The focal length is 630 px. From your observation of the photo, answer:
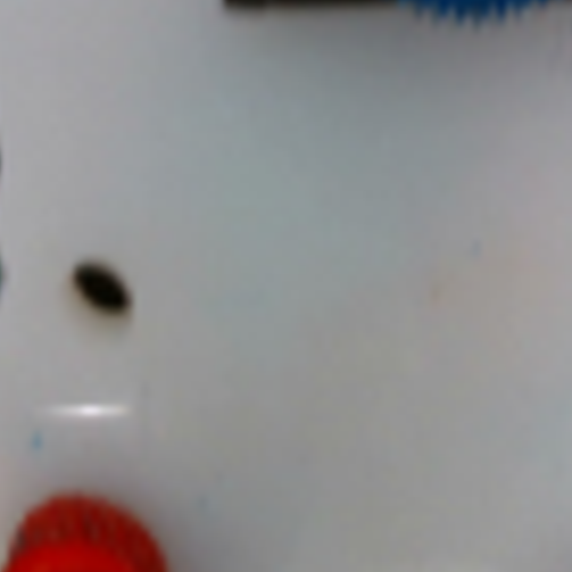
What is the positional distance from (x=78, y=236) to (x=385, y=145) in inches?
5.93

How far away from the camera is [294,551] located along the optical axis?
36.0 cm

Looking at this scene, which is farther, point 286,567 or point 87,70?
point 286,567

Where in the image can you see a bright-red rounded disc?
(87, 567)

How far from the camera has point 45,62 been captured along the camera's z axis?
260 mm

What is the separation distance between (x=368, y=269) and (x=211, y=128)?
9.6 centimetres

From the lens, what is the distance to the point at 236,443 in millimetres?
334

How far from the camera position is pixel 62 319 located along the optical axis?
12.07 inches

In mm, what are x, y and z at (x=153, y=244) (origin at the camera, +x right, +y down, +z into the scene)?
(-63, -19, 292)

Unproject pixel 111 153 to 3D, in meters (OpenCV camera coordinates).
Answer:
(-0.081, -0.061, 0.280)

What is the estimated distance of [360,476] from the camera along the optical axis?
334mm

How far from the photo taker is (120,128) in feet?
0.904

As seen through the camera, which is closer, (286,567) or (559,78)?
(559,78)

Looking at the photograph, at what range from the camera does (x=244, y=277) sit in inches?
11.61

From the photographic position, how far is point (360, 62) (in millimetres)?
257

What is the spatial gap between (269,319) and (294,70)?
11.7cm

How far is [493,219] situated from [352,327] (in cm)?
8.4
